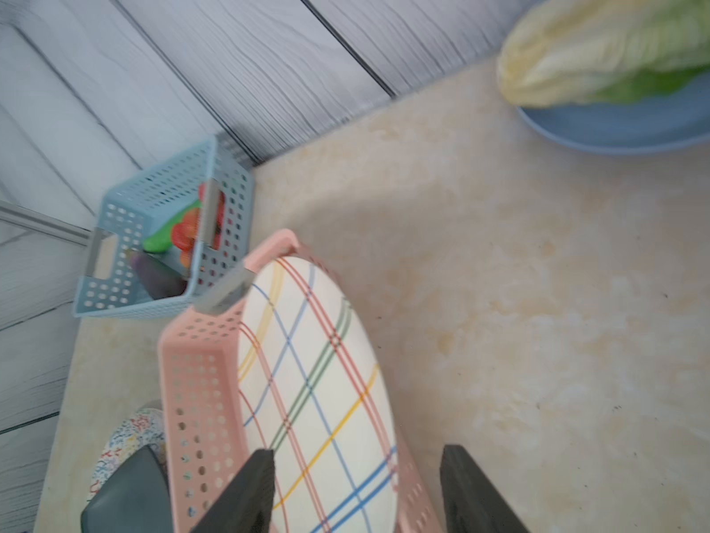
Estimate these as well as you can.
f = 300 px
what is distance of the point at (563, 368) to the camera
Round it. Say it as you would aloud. Twenty-two centimetres
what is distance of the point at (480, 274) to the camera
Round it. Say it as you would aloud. Twenty-seven centimetres
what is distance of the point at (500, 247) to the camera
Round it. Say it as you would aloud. Twenty-seven centimetres
